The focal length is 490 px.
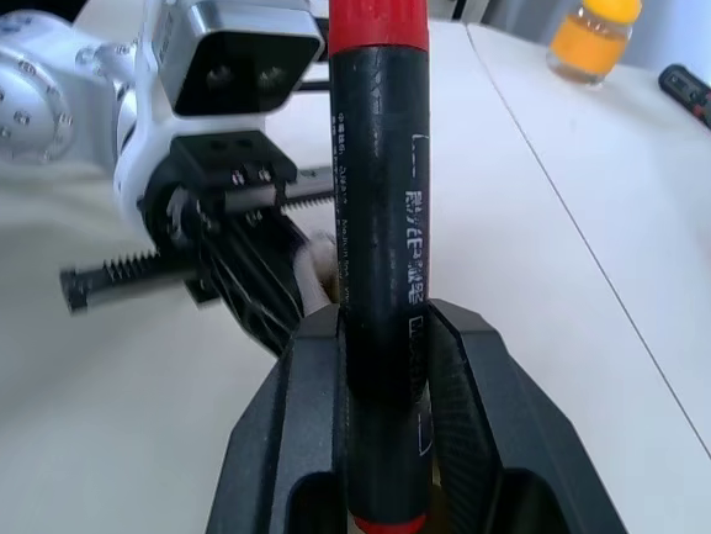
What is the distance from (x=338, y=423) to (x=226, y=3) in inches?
4.87

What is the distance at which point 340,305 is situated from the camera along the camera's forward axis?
0.10 m

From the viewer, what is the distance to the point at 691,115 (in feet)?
1.98

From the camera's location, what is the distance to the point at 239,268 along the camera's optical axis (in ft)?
0.50

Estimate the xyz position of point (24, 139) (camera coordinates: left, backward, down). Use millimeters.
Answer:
(141, -208, -54)

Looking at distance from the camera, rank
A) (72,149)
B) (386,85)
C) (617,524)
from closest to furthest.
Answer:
(617,524)
(386,85)
(72,149)

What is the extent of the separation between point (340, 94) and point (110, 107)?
0.15 meters

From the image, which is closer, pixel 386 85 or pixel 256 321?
pixel 386 85

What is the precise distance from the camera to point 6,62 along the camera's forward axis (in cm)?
19.7

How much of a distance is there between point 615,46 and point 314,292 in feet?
1.92

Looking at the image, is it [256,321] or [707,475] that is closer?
[256,321]

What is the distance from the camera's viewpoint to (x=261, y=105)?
16.8cm

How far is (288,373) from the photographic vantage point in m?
0.07

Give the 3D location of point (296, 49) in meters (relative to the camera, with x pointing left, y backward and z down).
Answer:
(0.018, -0.151, -0.067)

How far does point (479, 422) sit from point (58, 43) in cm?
23.6

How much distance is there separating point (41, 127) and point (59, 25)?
0.175 ft

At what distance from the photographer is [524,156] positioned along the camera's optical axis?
0.43 m

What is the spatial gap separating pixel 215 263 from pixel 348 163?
8.3cm

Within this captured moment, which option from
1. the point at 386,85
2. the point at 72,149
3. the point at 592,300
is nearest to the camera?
the point at 386,85

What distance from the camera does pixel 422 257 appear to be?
0.314 ft

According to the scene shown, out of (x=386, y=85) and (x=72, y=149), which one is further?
(x=72, y=149)

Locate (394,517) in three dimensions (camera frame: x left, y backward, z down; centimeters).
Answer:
(-0.9, -10.4, 5.4)

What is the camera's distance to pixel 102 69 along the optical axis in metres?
0.20
